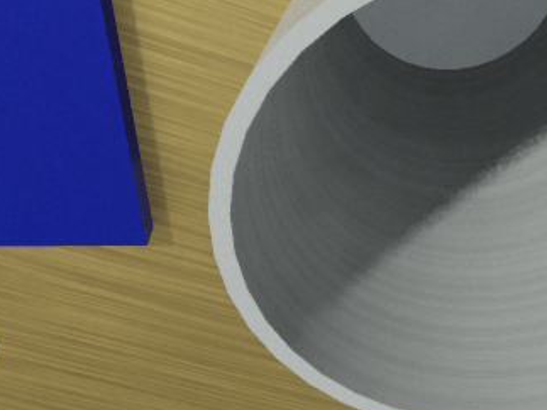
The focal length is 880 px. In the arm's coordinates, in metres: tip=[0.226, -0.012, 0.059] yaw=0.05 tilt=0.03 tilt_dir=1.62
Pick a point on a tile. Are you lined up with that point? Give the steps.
Tile: pixel (5, 97)
Spot straight below the gripper: (329, 124)
Error right in the image ≈ -0.085 m
Error up in the image ≈ -0.015 m, ignoring height (the point only appears above the landing spot because of the viewpoint)
Image right, in the arm's axes = (cos(yaw), sin(yaw)) = (cos(0.05), sin(0.05)) = (0.999, 0.050)
Image up, in the arm's axes = (-sin(yaw), cos(yaw)) = (-0.050, 0.999)
Move = error right × image right + error up × image up = -0.085 × (0.999, 0.050) + (-0.015) × (-0.050, 0.999) = (-0.084, -0.019) m
Target = tip + move = (0.226, -0.012) + (-0.084, -0.019) = (0.142, -0.031) m
Distance to move = √((-0.084)² + (-0.019)²) = 0.086 m
Lined up (within 0.02 m)? 0.086 ≥ 0.02, so no
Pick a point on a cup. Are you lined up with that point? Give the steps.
Cup: pixel (505, 149)
Spot straight below the gripper: (329, 124)
Error right in the image ≈ 0.038 m
Error up in the image ≈ -0.014 m
Image right, in the arm's axes = (cos(yaw), sin(yaw)) = (cos(0.05), sin(0.05)) = (0.999, 0.050)
Image up, in the arm's axes = (-sin(yaw), cos(yaw)) = (-0.050, 0.999)
Move = error right × image right + error up × image up = 0.038 × (0.999, 0.050) + (-0.014) × (-0.050, 0.999) = (0.039, -0.012) m
Target = tip + move = (0.226, -0.012) + (0.039, -0.012) = (0.265, -0.024) m
Distance to move = √(0.039² + (-0.012)²) = 0.041 m
Lined up (within 0.02 m)? 0.041 ≥ 0.02, so no
